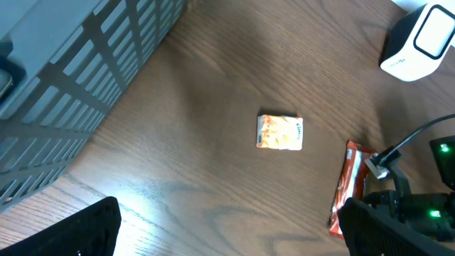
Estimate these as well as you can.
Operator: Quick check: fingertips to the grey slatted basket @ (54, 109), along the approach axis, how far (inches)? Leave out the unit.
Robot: 3.5
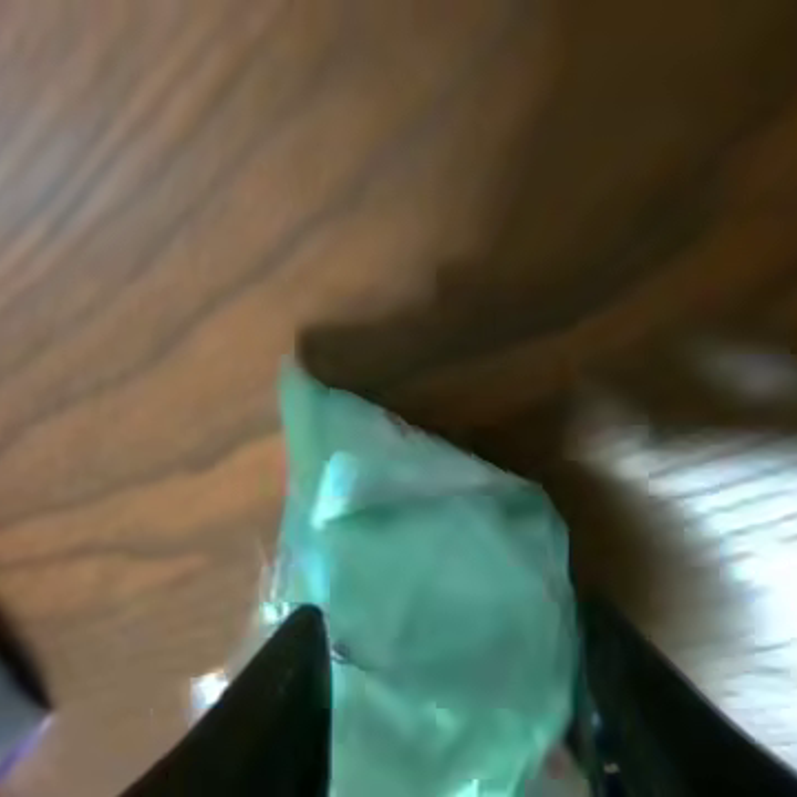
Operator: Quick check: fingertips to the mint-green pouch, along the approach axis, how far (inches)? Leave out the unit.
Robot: 0.8
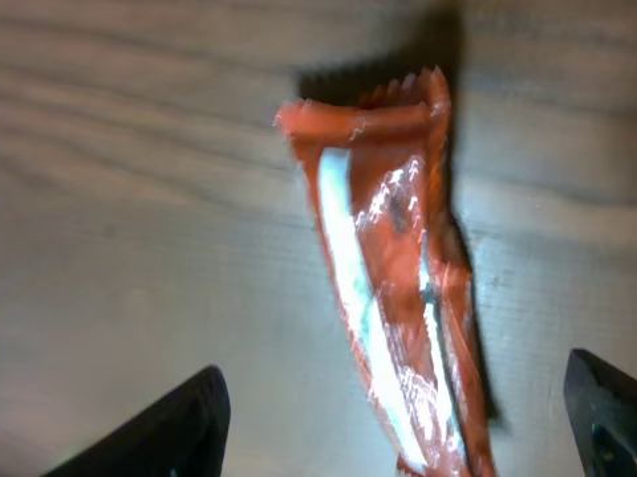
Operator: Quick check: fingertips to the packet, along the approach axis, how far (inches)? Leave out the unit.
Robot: 1.6
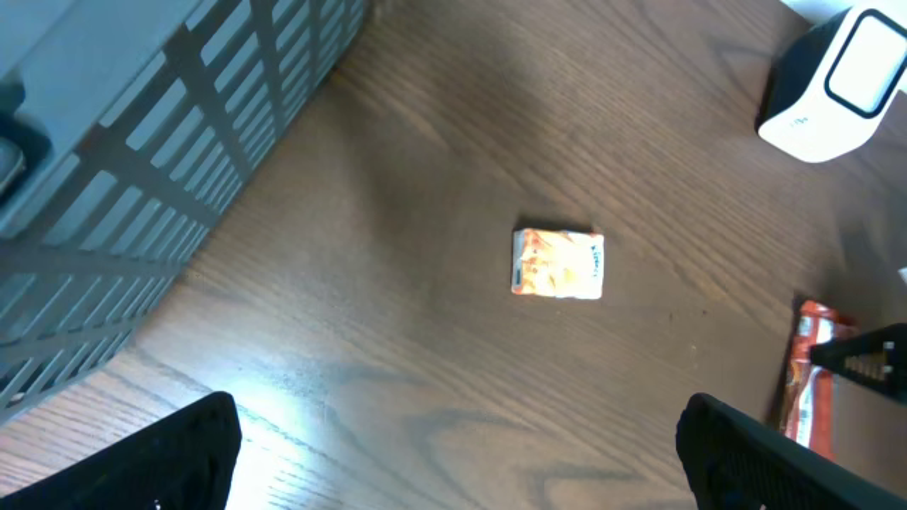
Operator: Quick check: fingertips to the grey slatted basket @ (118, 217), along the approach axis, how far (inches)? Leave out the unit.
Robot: 3.7
